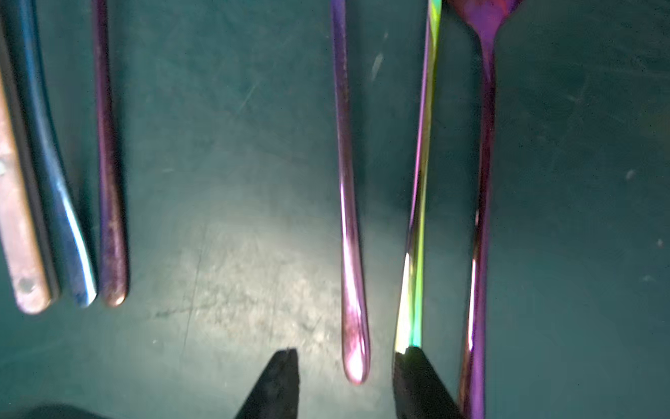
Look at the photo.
- distance to the point at [621, 377] minus distance to the point at [447, 113]: 2.0 centimeters
- the point at [206, 51] range from camera: 12.4 centimeters
- the point at [361, 140] distance from viewpoint: 12.9 centimeters
- estimated depth of the point at [555, 236]: 13.3 centimeters
- est. distance the point at [621, 377] to the point at [447, 113]: 12.6 centimeters
